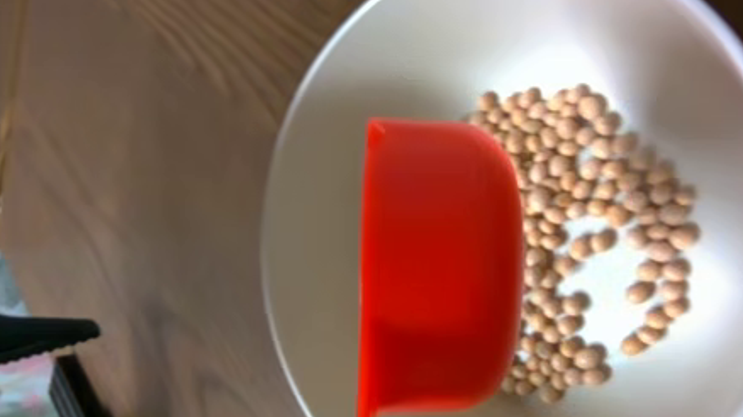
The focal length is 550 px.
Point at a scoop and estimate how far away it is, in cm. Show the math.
Position in the image: (443, 234)
Endpoints: (437, 411), (445, 123)
Size in the image = √((445 − 437)² + (411 − 123)²) = 288 px
Real size ≈ 5.3 cm
Distance = focal length × real size ÷ size in the image = 550 × 5.3 ÷ 288 = 10.1 cm
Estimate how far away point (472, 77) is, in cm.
19.3
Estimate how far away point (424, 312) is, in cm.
9.2
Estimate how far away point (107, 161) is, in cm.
55.8
